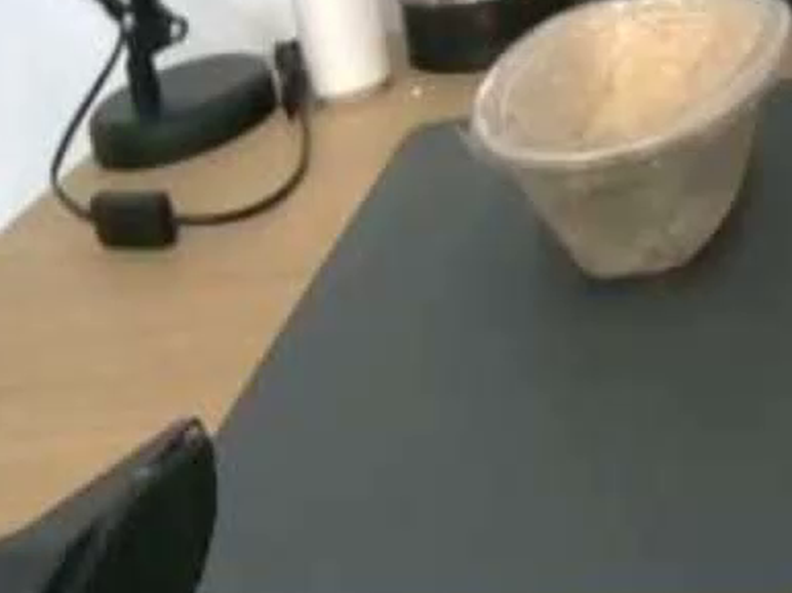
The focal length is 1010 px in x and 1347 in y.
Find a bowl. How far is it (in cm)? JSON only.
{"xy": [583, 87], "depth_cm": 55.3}
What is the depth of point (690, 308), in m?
0.44
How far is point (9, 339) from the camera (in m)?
0.55
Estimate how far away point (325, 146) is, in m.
0.71
